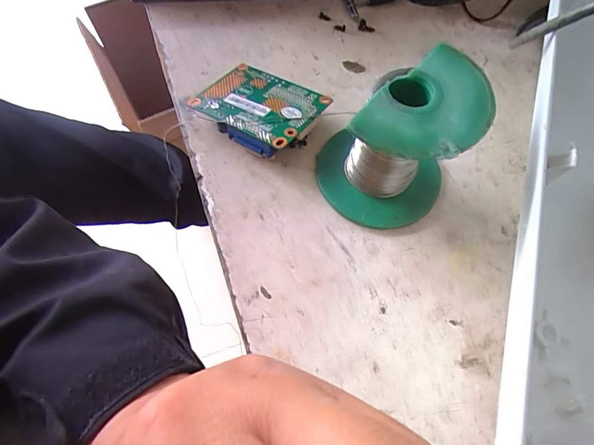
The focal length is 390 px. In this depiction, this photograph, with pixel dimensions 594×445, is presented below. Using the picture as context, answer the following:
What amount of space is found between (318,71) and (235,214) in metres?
0.116

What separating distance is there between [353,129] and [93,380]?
0.453 feet

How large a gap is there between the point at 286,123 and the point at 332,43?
9.2 centimetres

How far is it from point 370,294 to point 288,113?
10.9 centimetres

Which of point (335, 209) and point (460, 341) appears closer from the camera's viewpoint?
point (460, 341)

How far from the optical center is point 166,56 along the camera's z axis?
25.5 centimetres

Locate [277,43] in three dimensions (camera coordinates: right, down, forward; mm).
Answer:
(-13, -122, 264)

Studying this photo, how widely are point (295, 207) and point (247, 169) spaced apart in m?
0.037

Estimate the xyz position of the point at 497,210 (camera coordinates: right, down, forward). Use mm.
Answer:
(111, -7, 214)

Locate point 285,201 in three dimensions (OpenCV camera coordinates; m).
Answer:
(-0.006, -0.012, 0.215)

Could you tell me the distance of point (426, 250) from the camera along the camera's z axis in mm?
204

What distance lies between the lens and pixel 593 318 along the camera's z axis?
0.163 meters

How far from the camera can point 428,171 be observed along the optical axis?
217mm

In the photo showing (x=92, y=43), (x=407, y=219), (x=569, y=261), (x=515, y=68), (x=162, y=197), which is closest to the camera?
(x=569, y=261)

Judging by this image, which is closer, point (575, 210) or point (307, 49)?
point (575, 210)

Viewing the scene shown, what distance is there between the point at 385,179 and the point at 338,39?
12.8 centimetres

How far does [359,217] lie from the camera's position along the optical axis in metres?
0.208

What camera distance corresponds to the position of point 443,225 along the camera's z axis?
0.688ft

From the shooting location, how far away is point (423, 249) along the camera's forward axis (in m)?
0.205

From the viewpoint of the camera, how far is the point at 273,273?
19.5 cm

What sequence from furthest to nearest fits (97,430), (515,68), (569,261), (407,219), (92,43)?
(92,43) > (515,68) > (407,219) > (569,261) > (97,430)

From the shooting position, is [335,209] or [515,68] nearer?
[335,209]

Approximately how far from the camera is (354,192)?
21.4cm
